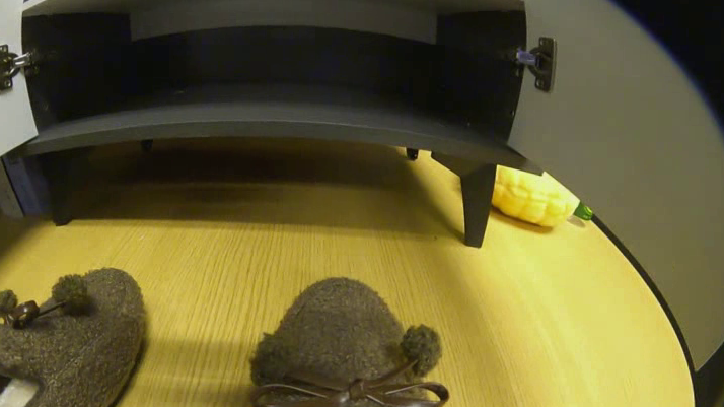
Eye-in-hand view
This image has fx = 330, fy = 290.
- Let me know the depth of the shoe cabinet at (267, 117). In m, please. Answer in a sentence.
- From the viewpoint of this photo, the shoe cabinet at (267, 117) is 0.232 m away.
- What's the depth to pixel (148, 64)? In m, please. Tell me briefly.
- Pixel (148, 64) lies at roughly 0.406 m from the camera.
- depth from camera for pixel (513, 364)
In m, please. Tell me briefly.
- Measured from the camera, pixel (513, 364) is 0.192 m away.
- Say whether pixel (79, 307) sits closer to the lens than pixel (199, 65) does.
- Yep
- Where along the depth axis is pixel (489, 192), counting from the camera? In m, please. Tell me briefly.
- Looking through the camera, pixel (489, 192) is about 0.300 m away.
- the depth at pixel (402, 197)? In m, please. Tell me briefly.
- Pixel (402, 197) is at a depth of 0.391 m.
